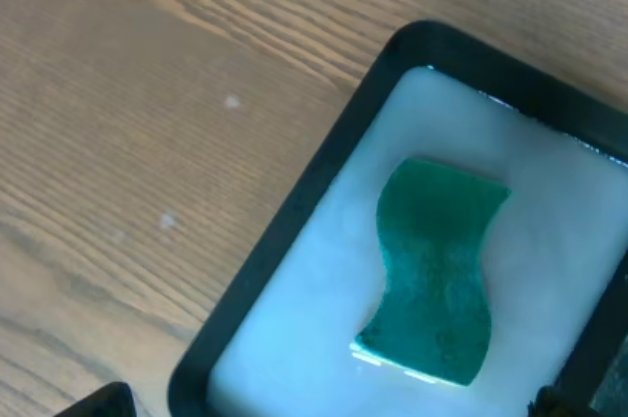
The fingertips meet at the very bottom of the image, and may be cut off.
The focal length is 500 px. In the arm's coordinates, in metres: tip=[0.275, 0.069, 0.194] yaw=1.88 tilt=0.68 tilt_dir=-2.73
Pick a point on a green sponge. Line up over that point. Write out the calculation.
Green sponge: at (426, 333)
Going straight down, the gripper lands at: (358, 367)
Offset right in the picture ≈ 0.036 m
Offset up in the picture ≈ 0.019 m
Picture right, in the arm's axes = (cos(yaw), sin(yaw)) = (cos(1.88), sin(1.88)) = (-0.304, 0.953)
Picture up, in the arm's axes = (-sin(yaw), cos(yaw)) = (-0.953, -0.304)
Move = offset right * picture right + offset up * picture up = 0.036 * (-0.304, 0.953) + 0.019 * (-0.953, -0.304) = (-0.029, 0.029) m
New position = tip + move = (0.275, 0.069) + (-0.029, 0.029) = (0.246, 0.098) m
Distance to move = sqrt((-0.029)^2 + 0.029^2) = 0.041 m
Lined up before moving (within 0.02 m)? 0.041 >= 0.02, so no
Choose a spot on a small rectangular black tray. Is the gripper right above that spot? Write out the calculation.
Small rectangular black tray: at (429, 43)
Going straight down, the gripper lands at: (358, 367)
Offset right in the picture ≈ 0.043 m
Offset up in the picture ≈ 0.189 m
Picture right, in the arm's axes = (cos(yaw), sin(yaw)) = (cos(1.88), sin(1.88)) = (-0.304, 0.953)
Picture up, in the arm's axes = (-sin(yaw), cos(yaw)) = (-0.953, -0.304)
Move = offset right * picture right + offset up * picture up = 0.043 * (-0.304, 0.953) + 0.189 * (-0.953, -0.304) = (-0.193, -0.016) m
New position = tip + move = (0.275, 0.069) + (-0.193, -0.016) = (0.082, 0.053) m
Distance to move = sqrt((-0.193)^2 + (-0.016)^2) = 0.194 m
Lined up (within 0.02 m)? 0.194 >= 0.02, so no
